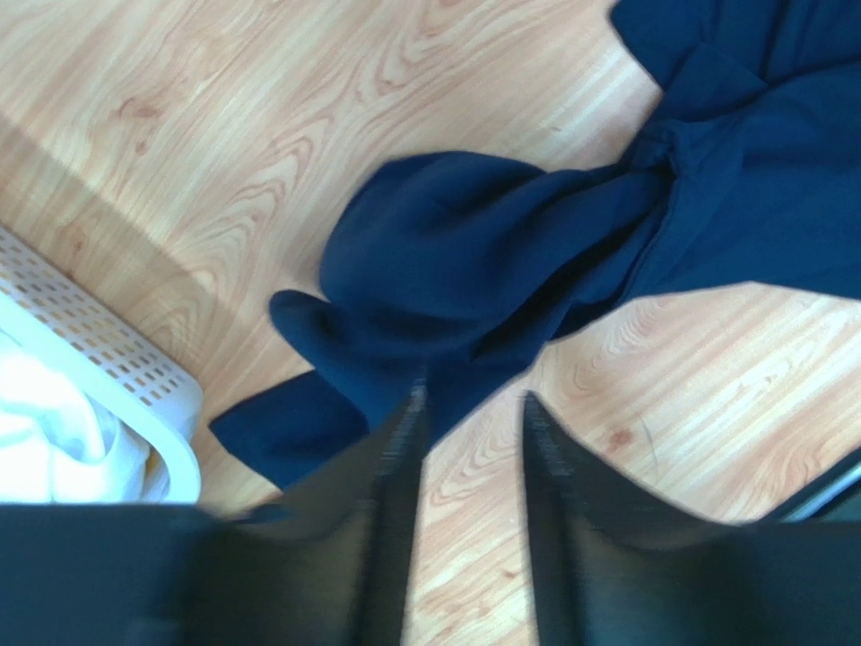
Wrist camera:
- With pixel x increasing to the right, is the image centre's x minus the white perforated laundry basket at (70,344)'s x-coordinate negative or positive?
- positive
- To get the white perforated laundry basket at (70,344) out of the picture by the longest sideways route, do I slide it right or left?
- right
